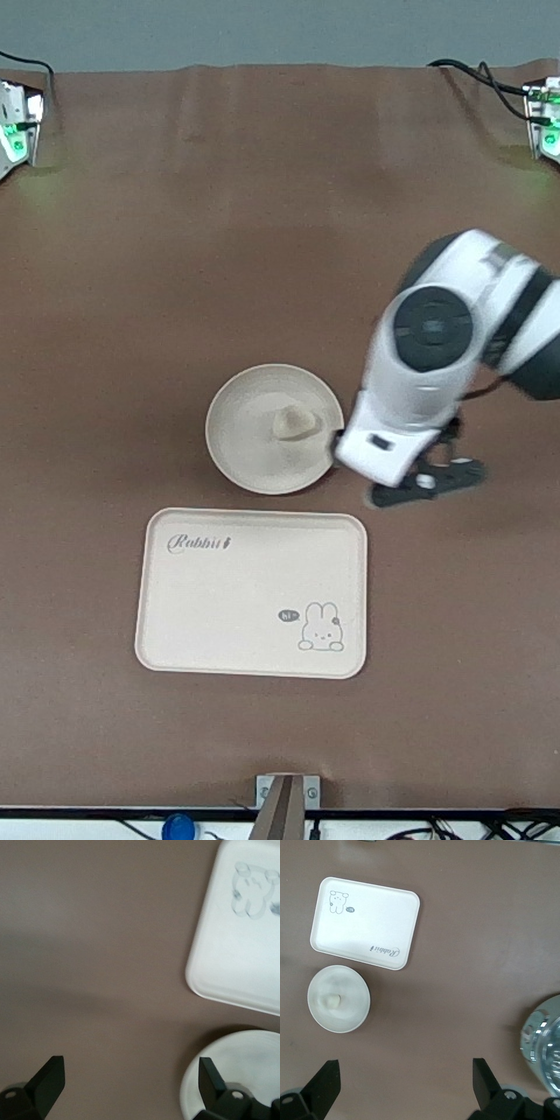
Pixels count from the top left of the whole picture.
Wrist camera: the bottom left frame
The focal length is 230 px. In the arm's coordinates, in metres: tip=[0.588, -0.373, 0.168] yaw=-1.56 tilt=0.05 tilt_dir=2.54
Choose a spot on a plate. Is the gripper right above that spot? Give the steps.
Plate: pixel (267, 1070)
Going straight down, the gripper lands at: (141, 1013)
Error right in the image ≈ 0.180 m
Error up in the image ≈ -0.086 m
Image right, in the arm's axes = (cos(yaw), sin(yaw)) = (cos(-1.56), sin(-1.56)) = (0.011, -1.000)
Image up, in the arm's axes = (-sin(yaw), cos(yaw)) = (1.000, 0.011)
Move = error right × image right + error up × image up = 0.180 × (0.011, -1.000) + (-0.086) × (1.000, 0.011) = (-0.084, -0.181) m
Goal = tip + move = (0.588, -0.373) + (-0.084, -0.181) = (0.504, -0.554) m
Length of the move = √((-0.084)² + (-0.181)²) = 0.200 m
Lined up (within 0.02 m)? 0.200 ≥ 0.02, so no
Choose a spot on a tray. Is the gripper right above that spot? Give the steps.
Tray: pixel (267, 952)
Going straight down, the gripper lands at: (141, 1013)
Error right in the image ≈ 0.169 m
Error up in the image ≈ 0.082 m
Image right, in the arm's axes = (cos(yaw), sin(yaw)) = (cos(-1.56), sin(-1.56)) = (0.011, -1.000)
Image up, in the arm's axes = (-sin(yaw), cos(yaw)) = (1.000, 0.011)
Move = error right × image right + error up × image up = 0.169 × (0.011, -1.000) + 0.082 × (1.000, 0.011) = (0.084, -0.168) m
Goal = tip + move = (0.588, -0.373) + (0.084, -0.168) = (0.672, -0.541) m
Length of the move = √(0.084² + (-0.168)²) = 0.188 m
Lined up (within 0.02 m)? 0.188 ≥ 0.02, so no
